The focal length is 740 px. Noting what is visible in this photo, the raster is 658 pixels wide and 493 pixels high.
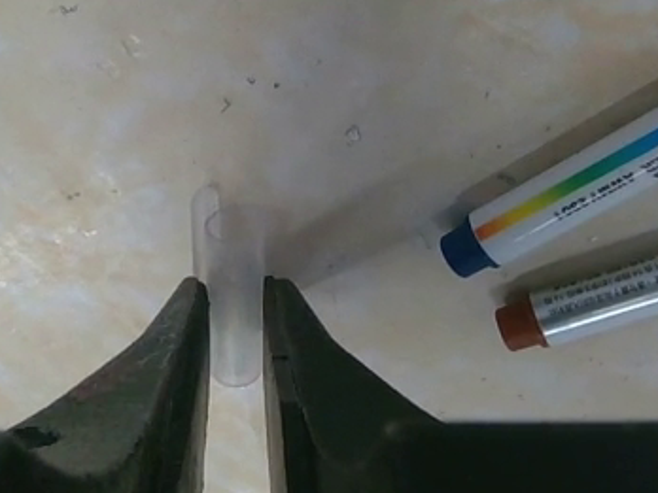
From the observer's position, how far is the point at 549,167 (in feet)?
0.436

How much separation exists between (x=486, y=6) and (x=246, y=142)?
47 mm

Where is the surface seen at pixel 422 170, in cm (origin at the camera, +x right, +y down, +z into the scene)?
(1.7, -1.4, 13.4)

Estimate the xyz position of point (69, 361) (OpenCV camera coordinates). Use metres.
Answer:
(-0.062, 0.027, 0.174)

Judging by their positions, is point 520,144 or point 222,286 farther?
point 222,286

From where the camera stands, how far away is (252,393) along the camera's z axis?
0.586 feet

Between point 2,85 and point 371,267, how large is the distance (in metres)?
0.078

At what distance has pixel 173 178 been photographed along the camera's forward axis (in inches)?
5.41

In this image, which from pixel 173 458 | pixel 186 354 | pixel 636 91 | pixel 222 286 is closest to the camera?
pixel 173 458

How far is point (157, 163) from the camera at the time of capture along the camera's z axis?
13.5 cm

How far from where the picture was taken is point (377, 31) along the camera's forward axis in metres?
0.117

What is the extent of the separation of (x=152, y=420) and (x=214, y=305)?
0.082m

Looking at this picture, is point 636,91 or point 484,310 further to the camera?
point 484,310

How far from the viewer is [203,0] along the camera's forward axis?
114mm

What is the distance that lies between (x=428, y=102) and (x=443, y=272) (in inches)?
1.54

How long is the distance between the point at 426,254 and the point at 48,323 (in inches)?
3.39

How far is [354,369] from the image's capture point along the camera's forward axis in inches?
3.75

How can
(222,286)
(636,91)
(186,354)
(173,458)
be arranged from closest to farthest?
(173,458) → (186,354) → (636,91) → (222,286)

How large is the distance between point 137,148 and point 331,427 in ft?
0.254

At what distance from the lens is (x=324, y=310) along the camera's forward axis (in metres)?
0.159

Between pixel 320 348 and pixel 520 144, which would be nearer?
pixel 320 348

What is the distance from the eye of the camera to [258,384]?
17.7 cm

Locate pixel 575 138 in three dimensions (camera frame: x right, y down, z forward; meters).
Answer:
(0.042, -0.019, 0.129)
